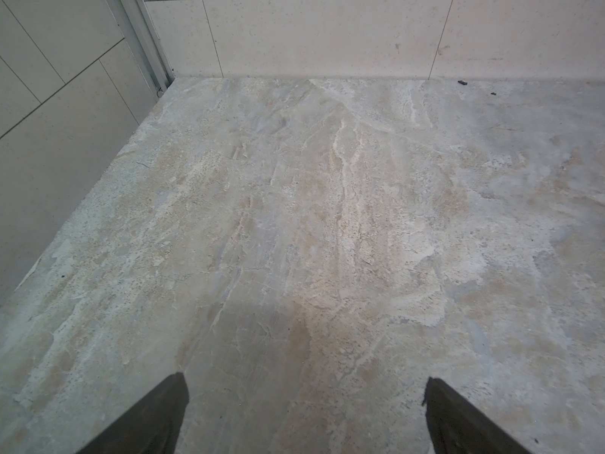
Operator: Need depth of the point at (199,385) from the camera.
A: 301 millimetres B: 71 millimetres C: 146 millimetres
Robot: C
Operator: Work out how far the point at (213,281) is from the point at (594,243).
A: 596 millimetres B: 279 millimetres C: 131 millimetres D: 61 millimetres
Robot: B
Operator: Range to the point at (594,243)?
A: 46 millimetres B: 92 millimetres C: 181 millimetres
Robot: C
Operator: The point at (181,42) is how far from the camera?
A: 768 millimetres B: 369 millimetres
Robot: B
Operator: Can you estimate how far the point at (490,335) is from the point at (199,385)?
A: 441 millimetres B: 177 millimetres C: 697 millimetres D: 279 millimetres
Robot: B
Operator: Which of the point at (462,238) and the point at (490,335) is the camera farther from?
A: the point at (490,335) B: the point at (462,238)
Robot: B
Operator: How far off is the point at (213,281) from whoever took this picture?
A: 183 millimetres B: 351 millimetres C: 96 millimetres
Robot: A
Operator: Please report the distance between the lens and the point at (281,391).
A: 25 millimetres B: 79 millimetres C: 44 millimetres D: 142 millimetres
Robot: D
